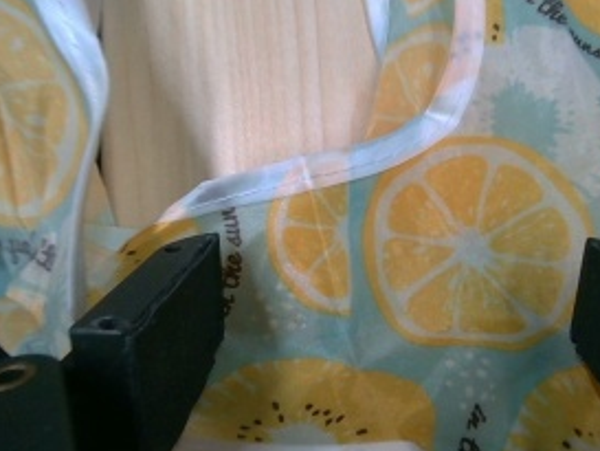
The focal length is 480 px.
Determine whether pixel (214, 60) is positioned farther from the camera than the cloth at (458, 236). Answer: yes
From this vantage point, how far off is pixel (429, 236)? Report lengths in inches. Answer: ~4 inches
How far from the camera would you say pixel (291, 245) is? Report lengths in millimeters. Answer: ~119 millimeters
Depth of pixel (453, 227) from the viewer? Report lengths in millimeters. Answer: ~102 millimeters
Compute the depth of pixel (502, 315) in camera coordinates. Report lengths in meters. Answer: ~0.10 meters
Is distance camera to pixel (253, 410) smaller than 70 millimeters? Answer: no
